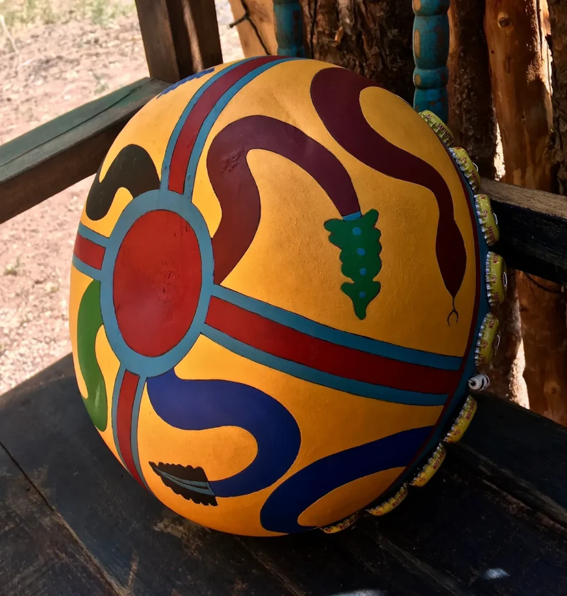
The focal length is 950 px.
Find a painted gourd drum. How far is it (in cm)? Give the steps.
Position in the image: (284, 295)
Edge pixels: (266, 535), (298, 59)
Span in the image = sqrt((298 - 266)^2 + (535 - 59)^2) = 477 px
Actual span: about 26.4 cm
Distance from the camera = focal length * actual span / span in the image = 950 * 26.4 / 477 = 52.6 cm
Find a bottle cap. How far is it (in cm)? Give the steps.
Position in the image: (496, 279)
Edge pixels: (495, 252), (497, 304)
Span in the image = sqrt((497 - 495)^2 + (304 - 252)^2) = 52 px
Actual span: about 3.0 cm
Distance from the camera = focal length * actual span / span in the image = 950 * 3.0 / 52 = 54.8 cm
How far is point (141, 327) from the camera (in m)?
0.544
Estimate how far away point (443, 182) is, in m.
0.538
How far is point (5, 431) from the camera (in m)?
0.743
